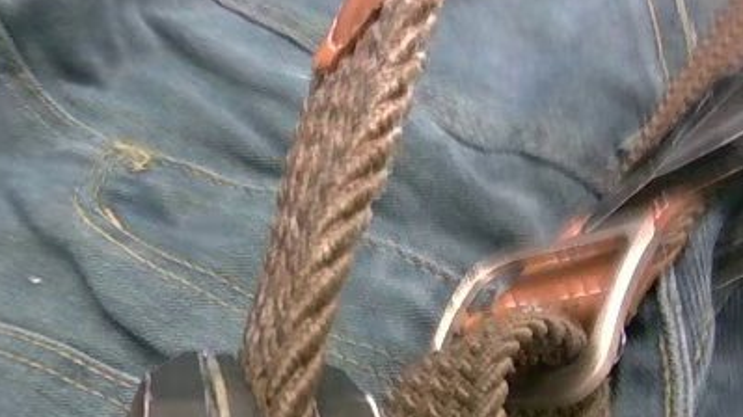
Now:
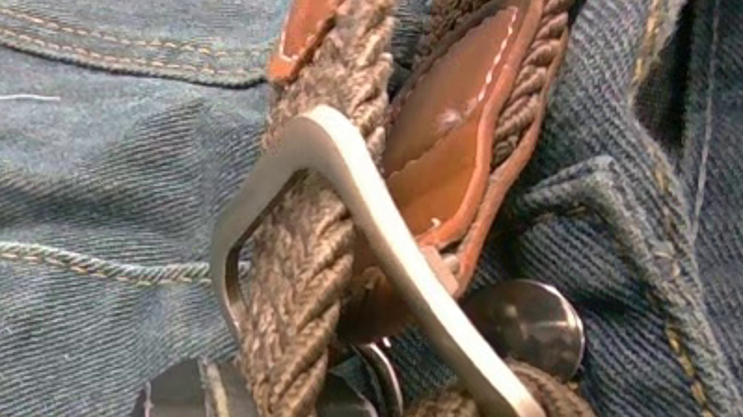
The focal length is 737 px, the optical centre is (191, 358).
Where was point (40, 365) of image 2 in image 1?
hidden
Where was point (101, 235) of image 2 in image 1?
hidden
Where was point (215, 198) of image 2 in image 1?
[429, 210]
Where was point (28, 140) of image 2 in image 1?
hidden
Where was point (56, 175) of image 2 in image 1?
hidden
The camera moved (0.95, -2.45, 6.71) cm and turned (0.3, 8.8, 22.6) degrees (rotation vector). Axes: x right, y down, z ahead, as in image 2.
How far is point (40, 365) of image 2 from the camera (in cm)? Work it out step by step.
Same point in image 1: hidden, so can't triangulate
Depth by eye ≈ 11.4 cm
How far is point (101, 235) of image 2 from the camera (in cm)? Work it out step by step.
Same point in image 1: hidden, so can't triangulate
Depth by eye ≈ 13.0 cm
